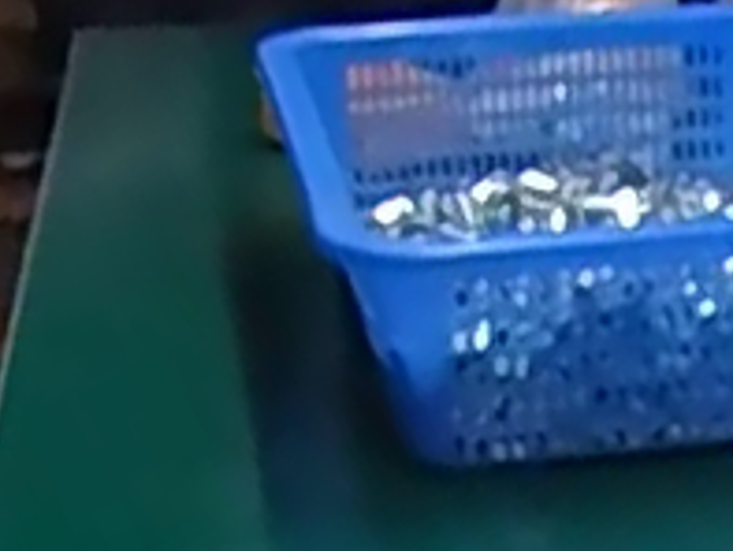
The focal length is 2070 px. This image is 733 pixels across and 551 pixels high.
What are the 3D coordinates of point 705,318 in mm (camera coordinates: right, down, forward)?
(156, 20, 950)

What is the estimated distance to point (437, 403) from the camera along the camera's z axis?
95.1 centimetres

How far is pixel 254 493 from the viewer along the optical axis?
952 mm

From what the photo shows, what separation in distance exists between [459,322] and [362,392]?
147 mm

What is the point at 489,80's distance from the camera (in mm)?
1323

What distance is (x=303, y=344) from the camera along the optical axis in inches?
45.57

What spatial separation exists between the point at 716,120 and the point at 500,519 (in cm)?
45.5

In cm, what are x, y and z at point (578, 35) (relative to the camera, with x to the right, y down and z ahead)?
(13.5, -15.2, 131.2)

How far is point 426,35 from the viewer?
1330 mm

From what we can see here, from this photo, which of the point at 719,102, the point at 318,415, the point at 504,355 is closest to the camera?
the point at 504,355

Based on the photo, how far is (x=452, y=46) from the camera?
4.365ft

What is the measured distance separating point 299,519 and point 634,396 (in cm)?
16.5

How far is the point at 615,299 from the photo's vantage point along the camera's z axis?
93.4 cm

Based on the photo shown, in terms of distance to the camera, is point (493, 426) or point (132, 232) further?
point (132, 232)

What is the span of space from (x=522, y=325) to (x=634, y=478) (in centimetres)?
9.7

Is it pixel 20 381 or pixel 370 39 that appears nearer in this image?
pixel 20 381

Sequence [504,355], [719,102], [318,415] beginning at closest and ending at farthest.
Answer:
[504,355] → [318,415] → [719,102]

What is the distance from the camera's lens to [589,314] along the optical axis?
0.937 meters

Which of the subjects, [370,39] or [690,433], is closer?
[690,433]

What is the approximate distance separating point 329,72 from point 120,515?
43.2 cm

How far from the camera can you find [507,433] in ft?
3.158

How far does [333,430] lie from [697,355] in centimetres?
19.0

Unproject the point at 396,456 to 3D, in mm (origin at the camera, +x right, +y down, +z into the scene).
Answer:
(14, 87, 998)
